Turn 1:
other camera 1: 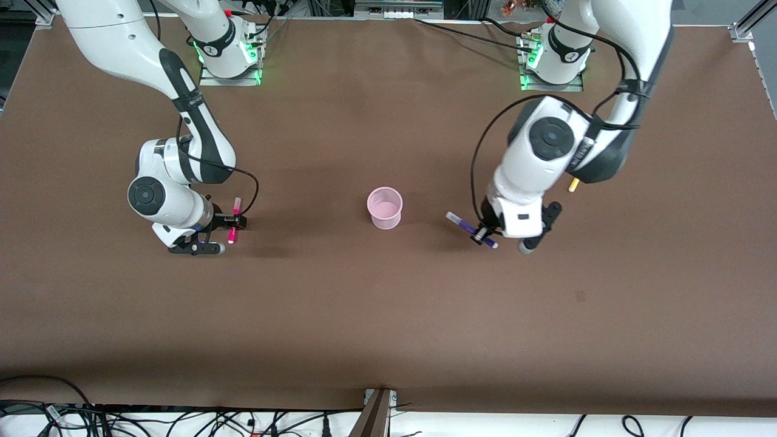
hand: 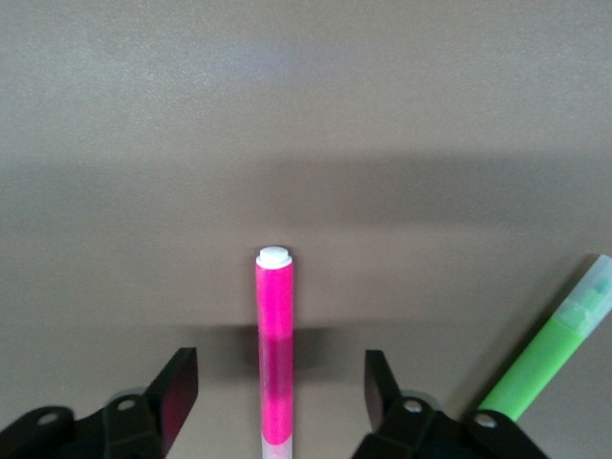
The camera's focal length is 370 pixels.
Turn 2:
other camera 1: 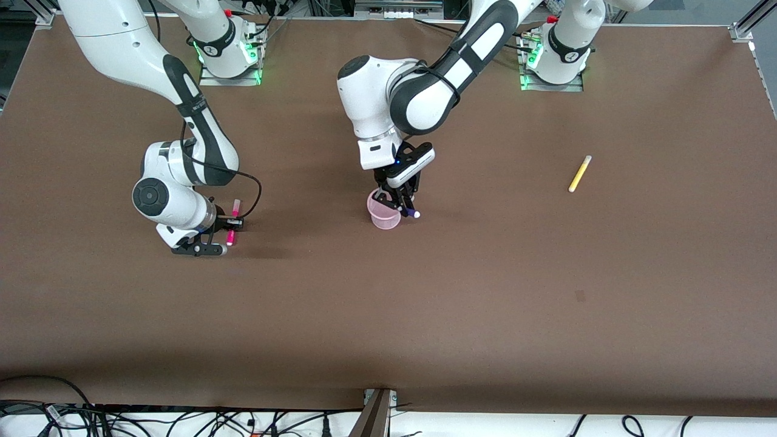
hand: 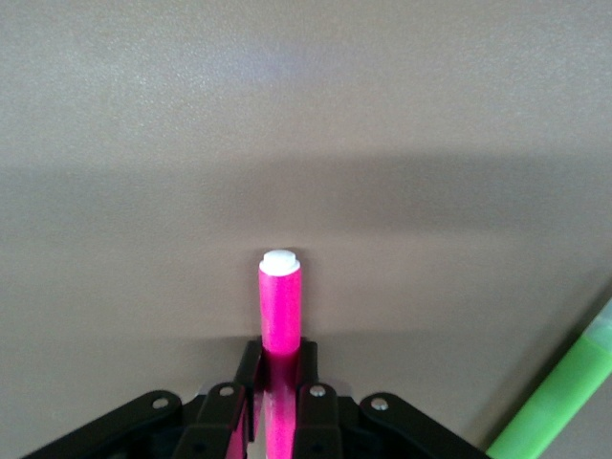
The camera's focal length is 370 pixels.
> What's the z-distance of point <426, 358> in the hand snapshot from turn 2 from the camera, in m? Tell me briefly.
It's about 0.160 metres away.
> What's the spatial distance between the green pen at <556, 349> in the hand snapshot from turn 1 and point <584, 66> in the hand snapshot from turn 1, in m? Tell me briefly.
Approximately 0.119 metres.
